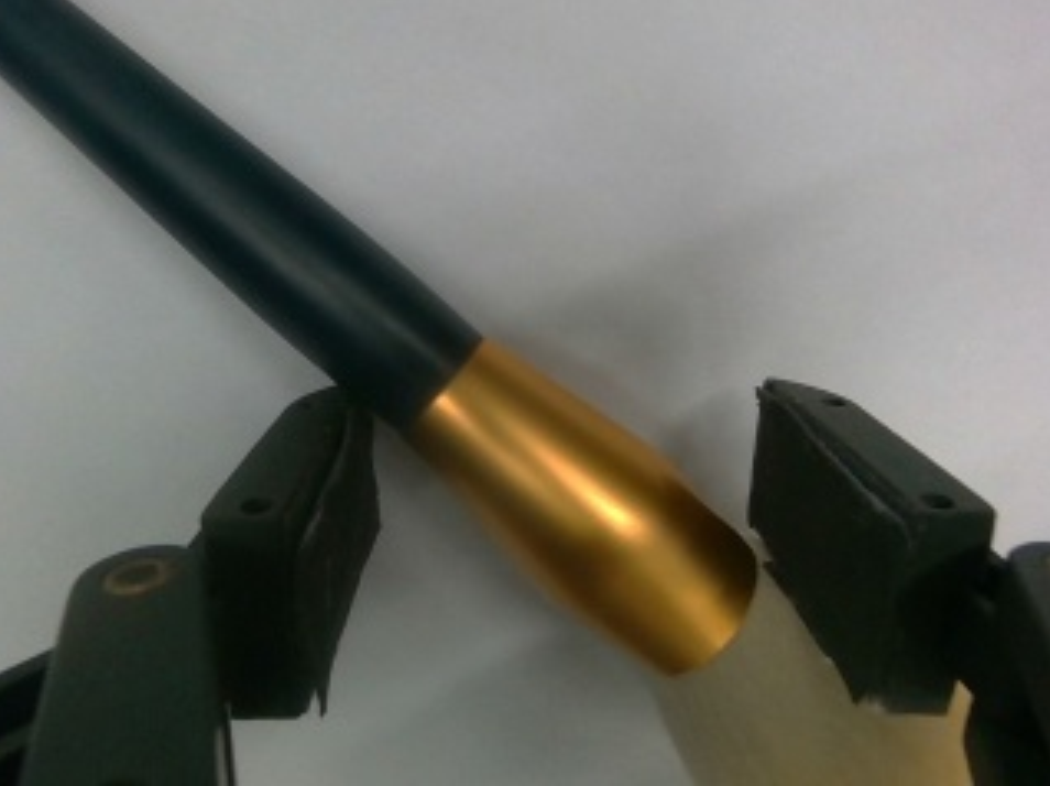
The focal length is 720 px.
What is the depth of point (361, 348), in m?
0.078
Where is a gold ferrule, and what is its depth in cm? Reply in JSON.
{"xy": [589, 510], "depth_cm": 7.7}
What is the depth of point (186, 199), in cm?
7.6
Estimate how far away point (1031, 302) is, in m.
0.126
